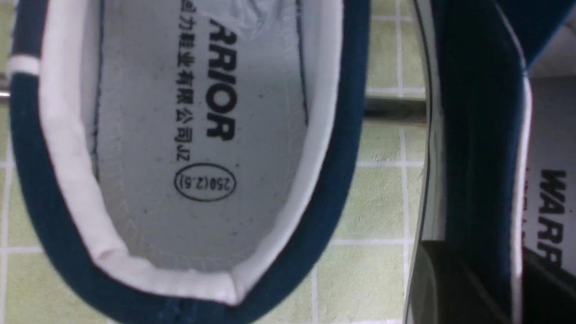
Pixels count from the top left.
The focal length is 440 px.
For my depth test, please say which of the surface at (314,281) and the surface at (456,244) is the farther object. surface at (314,281)
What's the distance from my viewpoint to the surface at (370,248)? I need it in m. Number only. 0.220
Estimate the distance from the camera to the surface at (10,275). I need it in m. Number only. 0.201
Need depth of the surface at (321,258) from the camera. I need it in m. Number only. 0.217
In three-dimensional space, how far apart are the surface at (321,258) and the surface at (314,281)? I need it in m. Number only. 0.011
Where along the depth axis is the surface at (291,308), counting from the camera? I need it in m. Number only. 0.212
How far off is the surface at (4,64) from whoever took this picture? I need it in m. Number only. 0.212
